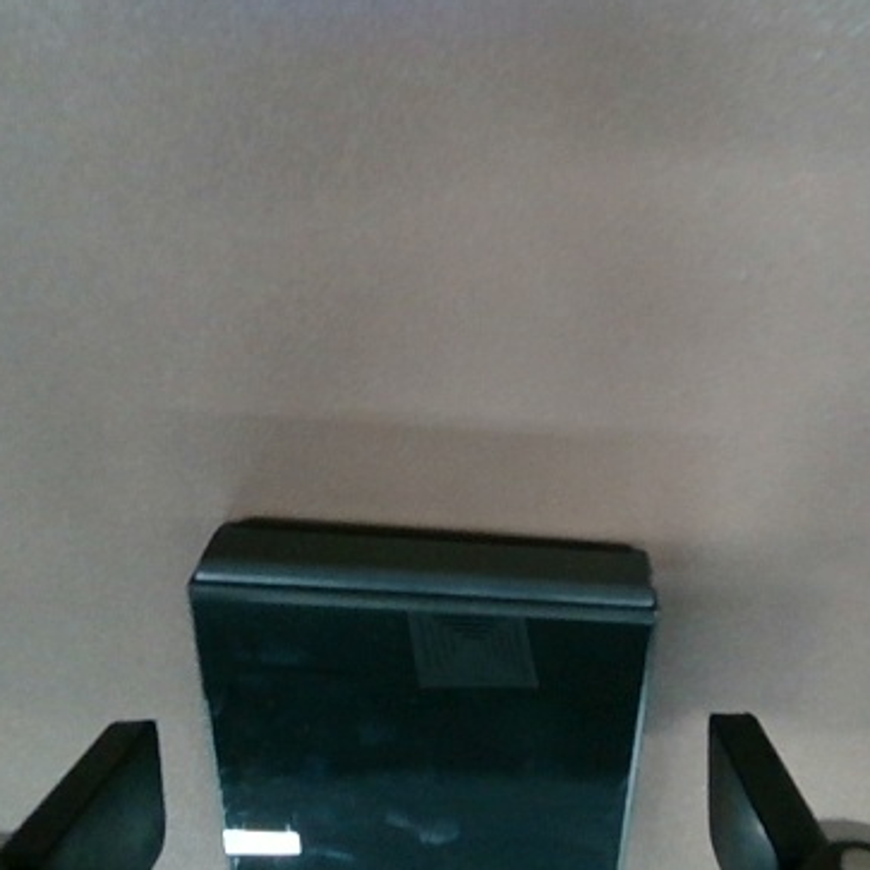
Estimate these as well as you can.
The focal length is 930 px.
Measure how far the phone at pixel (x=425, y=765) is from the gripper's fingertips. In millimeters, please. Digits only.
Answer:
13
